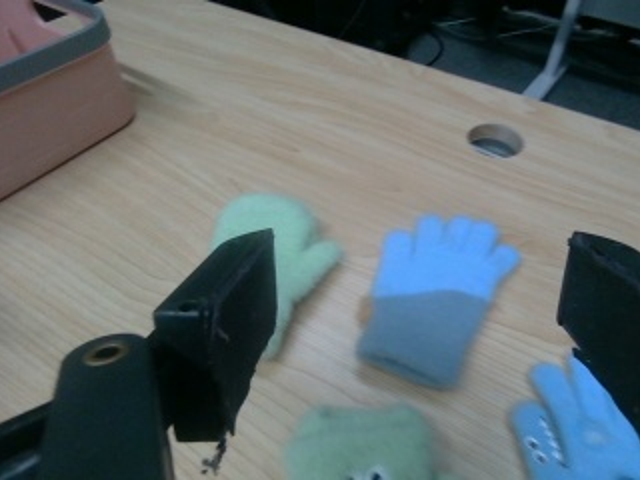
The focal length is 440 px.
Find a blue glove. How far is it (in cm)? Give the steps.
Position in the image: (437, 291)
Edges: (379, 265), (483, 317)
Apparent size = √((483 − 379)² + (317 − 265)²) = 116 px
Real size ≈ 7.3 cm
Distance from the camera = focal length × real size ÷ apparent size = 440 × 7.3 ÷ 116 = 27.7 cm
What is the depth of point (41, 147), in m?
0.332
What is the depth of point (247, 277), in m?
0.083
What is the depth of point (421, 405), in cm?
23.2
